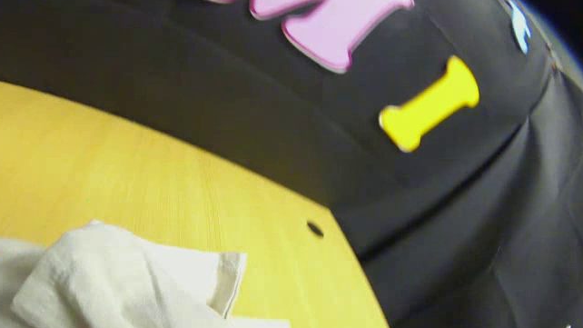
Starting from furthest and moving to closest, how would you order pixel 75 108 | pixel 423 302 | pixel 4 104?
pixel 423 302, pixel 75 108, pixel 4 104

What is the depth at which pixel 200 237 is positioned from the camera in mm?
369

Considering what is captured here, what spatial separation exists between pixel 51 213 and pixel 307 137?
19.02 inches

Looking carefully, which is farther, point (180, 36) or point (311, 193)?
point (311, 193)

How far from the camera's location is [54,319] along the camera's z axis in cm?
7.6

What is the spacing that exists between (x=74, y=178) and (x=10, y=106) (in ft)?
0.764

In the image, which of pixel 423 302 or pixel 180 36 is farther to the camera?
pixel 423 302

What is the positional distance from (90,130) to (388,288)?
845mm

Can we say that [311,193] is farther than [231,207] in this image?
Yes

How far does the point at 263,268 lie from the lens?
1.341 feet

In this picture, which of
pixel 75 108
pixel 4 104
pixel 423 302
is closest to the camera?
pixel 4 104

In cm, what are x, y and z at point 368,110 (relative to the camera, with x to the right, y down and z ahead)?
(16.1, -12.7, 57.6)

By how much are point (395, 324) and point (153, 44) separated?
96.6cm

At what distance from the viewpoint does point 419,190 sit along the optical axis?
759mm

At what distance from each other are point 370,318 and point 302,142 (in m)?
0.429

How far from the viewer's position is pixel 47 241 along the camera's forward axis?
0.205 metres

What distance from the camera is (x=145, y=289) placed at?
11.0 centimetres

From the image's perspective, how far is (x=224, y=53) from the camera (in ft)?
1.457

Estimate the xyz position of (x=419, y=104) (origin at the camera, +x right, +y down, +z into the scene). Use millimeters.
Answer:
(285, -158, 581)

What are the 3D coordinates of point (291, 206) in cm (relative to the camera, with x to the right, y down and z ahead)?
(0.2, 10.7, 64.7)

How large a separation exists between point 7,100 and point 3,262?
1.257ft

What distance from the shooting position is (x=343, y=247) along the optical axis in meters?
0.684

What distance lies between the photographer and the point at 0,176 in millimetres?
217
